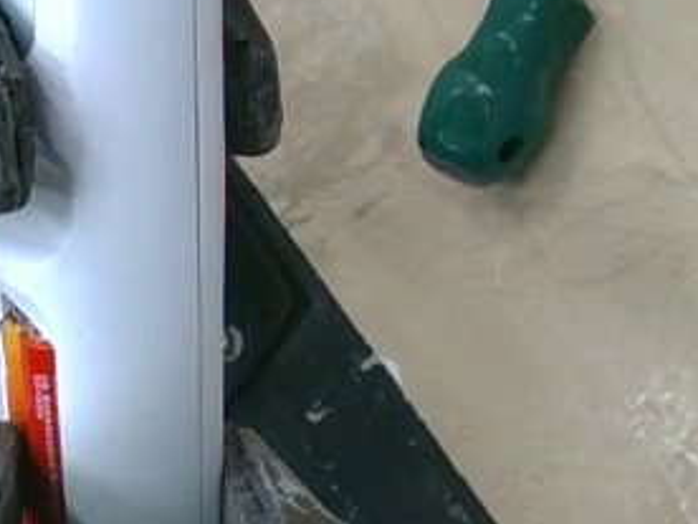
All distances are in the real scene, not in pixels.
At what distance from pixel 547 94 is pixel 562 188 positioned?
0.027 meters

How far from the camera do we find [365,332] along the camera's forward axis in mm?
374

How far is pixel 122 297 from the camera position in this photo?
11.4 centimetres

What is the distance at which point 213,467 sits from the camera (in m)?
0.123

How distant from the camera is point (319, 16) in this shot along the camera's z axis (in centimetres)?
42.7

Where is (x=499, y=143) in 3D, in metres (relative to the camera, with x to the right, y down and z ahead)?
(0.040, -0.033, 0.318)

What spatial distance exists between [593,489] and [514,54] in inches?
4.69

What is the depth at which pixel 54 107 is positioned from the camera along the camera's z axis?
0.108 m

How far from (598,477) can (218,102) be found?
21.6cm

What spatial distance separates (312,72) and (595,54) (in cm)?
12.7

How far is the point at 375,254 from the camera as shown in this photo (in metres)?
0.379

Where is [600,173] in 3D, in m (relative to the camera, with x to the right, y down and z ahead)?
(0.067, -0.024, 0.320)

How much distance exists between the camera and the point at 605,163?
1.049 ft

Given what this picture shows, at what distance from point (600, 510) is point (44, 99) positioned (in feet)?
0.745

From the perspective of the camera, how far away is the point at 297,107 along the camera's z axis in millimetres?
427

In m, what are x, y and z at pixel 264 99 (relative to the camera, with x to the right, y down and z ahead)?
(-0.010, -0.018, 0.123)

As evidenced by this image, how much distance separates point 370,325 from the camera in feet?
1.227

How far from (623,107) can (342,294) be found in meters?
0.115
